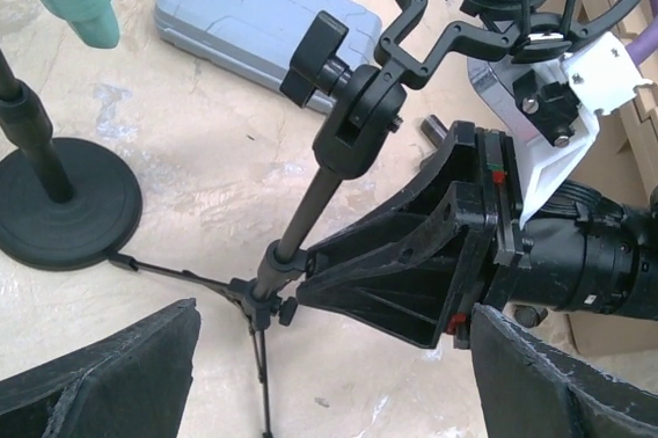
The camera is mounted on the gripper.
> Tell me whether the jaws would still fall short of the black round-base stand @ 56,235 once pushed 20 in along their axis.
No
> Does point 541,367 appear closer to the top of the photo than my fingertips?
No
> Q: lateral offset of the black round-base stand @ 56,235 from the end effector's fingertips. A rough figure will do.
9 in left
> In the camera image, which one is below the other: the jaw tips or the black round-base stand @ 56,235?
The jaw tips
